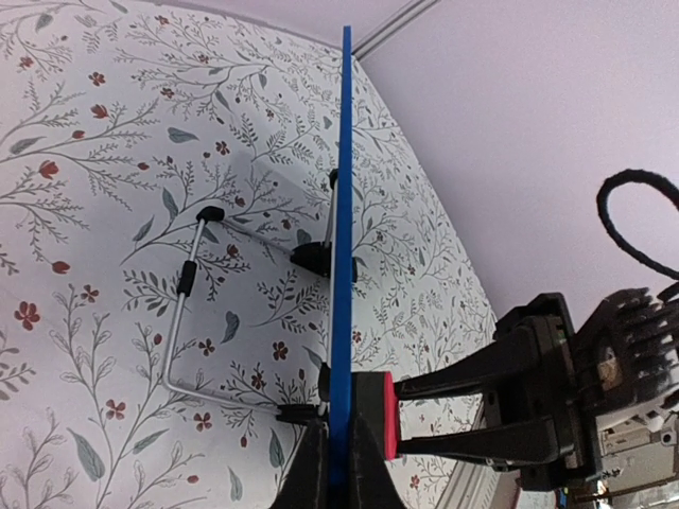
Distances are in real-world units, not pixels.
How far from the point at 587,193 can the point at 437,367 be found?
18.64 inches

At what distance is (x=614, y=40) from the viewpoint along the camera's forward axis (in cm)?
48.1

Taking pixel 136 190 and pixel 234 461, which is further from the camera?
pixel 136 190

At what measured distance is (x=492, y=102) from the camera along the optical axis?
0.661m

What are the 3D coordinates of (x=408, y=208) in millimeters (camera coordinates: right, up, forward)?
(121, 69, 593)

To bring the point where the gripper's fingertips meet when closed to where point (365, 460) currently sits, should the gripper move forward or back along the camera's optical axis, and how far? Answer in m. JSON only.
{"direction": "back", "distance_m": 0.024}

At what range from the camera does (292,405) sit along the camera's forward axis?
0.274 metres

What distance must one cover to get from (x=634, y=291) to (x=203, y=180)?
311 mm

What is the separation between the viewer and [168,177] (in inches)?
10.85

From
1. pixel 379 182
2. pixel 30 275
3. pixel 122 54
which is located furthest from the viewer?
pixel 379 182

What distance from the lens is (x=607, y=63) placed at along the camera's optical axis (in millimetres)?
505

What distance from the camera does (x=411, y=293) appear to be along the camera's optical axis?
49.0cm

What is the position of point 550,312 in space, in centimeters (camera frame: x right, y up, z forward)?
(10.9, -3.2, 16.0)

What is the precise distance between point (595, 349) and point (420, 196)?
574 millimetres

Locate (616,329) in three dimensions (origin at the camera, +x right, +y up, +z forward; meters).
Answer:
(0.083, -0.024, 0.083)

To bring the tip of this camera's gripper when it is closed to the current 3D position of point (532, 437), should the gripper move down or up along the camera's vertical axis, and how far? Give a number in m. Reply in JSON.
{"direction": "down", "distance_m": 0.028}

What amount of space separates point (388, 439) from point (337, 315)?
61 millimetres

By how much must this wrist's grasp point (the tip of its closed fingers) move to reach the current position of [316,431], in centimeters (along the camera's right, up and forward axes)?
(-0.5, 0.6, -1.1)

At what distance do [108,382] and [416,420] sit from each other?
13.20 inches

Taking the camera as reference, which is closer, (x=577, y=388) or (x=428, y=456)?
(x=577, y=388)

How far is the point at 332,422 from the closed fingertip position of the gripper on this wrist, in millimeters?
11

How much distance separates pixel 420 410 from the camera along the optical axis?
0.401 m

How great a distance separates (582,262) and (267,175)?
2.124ft

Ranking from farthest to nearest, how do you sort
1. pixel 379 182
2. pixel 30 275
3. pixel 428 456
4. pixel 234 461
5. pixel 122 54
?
pixel 379 182, pixel 428 456, pixel 122 54, pixel 234 461, pixel 30 275

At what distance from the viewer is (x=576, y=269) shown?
64.3 cm

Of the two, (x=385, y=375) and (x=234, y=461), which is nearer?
(x=385, y=375)

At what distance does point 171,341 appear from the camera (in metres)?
0.227
